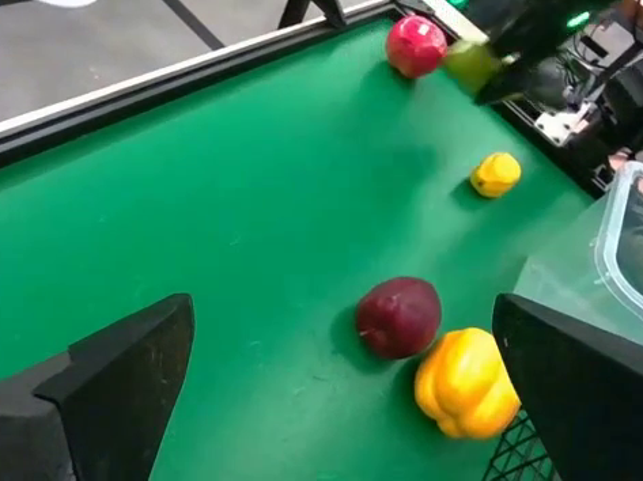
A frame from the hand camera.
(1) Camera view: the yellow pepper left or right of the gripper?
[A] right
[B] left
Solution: A
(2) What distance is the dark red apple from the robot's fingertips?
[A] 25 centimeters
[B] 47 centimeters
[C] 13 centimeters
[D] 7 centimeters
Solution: A
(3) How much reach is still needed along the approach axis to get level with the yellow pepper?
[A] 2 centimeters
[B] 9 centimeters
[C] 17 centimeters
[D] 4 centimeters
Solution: C
